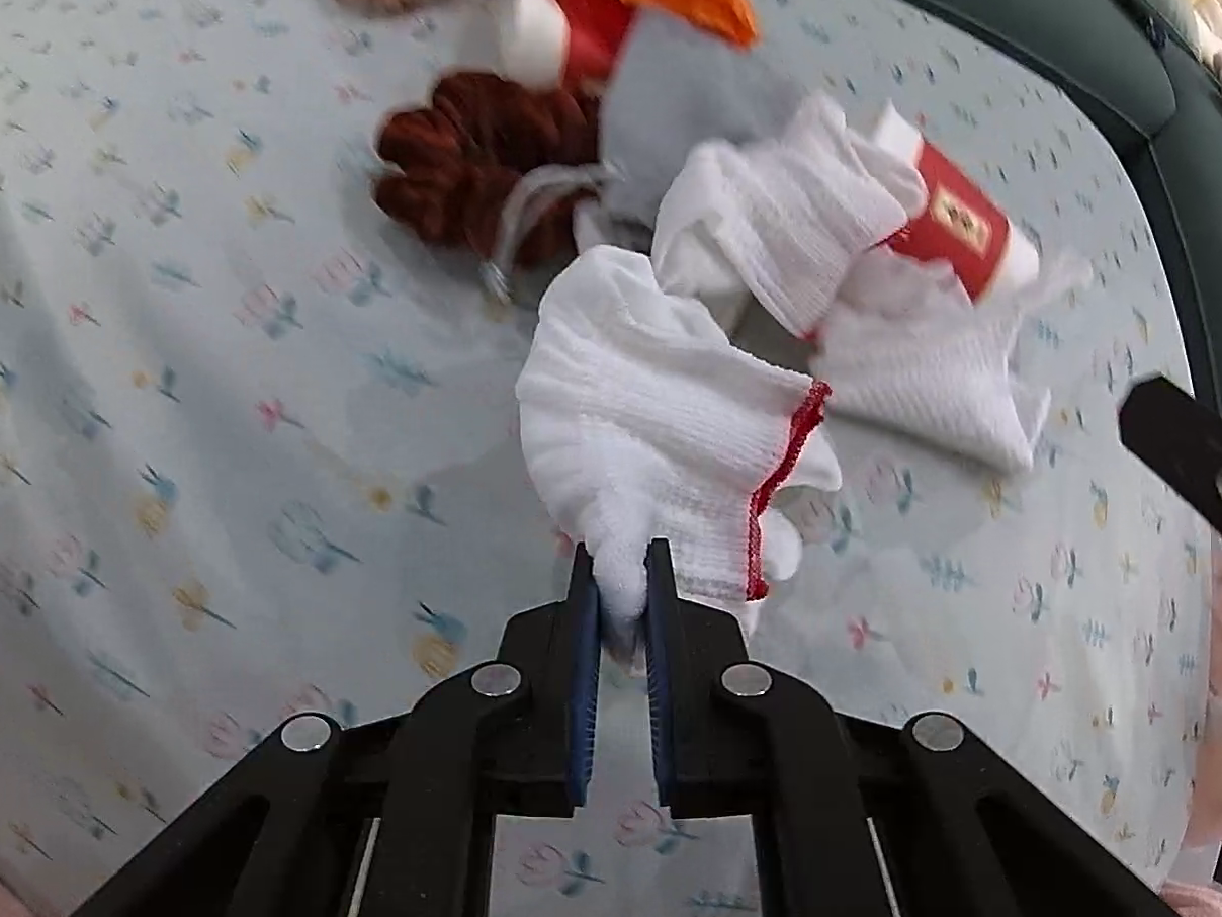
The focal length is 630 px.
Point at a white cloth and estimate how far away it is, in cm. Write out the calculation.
Position in the image: (656, 427)
Endpoints: (593, 249), (755, 599)
Size in the image = sqrt((755 - 593)**2 + (599 - 249)**2) = 386 px
Physical size ~ 8.3 cm
Depth = focal length * physical size / size in the image = 630 * 8.3 / 386 = 13.5 cm
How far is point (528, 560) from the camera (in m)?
0.170
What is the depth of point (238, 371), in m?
0.170
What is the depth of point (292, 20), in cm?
22.4
